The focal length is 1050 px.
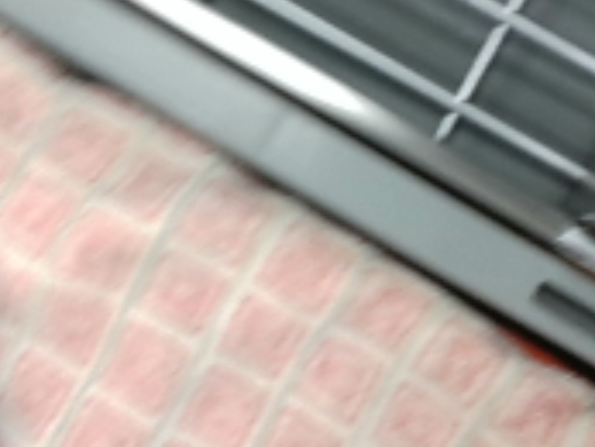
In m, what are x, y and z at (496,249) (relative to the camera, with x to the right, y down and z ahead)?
(0.045, 0.006, 0.238)

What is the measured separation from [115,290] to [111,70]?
5.7 centimetres

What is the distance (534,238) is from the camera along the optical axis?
0.240m

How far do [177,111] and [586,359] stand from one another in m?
0.120

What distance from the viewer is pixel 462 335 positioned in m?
0.253

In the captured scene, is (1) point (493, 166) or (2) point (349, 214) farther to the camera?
(1) point (493, 166)

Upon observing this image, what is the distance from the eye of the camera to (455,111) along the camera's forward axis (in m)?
0.309

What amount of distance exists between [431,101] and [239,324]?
0.099 metres

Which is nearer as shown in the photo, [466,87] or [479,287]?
[479,287]

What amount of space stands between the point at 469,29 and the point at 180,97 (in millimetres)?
117

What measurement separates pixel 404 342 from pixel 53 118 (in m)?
0.103

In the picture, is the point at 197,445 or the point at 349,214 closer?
the point at 349,214

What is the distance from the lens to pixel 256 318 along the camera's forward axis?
261mm

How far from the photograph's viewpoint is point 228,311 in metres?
0.261

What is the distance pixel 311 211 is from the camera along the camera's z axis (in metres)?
0.265

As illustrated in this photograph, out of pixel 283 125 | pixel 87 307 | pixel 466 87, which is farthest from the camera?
pixel 466 87

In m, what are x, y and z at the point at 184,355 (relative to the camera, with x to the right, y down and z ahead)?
(-0.028, 0.033, 0.264)

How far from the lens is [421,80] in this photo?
0.308 m

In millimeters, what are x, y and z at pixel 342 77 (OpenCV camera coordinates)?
(14, -45, 320)

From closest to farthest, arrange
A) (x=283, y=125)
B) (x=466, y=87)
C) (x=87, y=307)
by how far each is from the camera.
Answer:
1. (x=283, y=125)
2. (x=87, y=307)
3. (x=466, y=87)

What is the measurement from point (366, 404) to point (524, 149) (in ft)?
0.313

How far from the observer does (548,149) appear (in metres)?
0.311

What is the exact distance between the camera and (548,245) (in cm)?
23.9
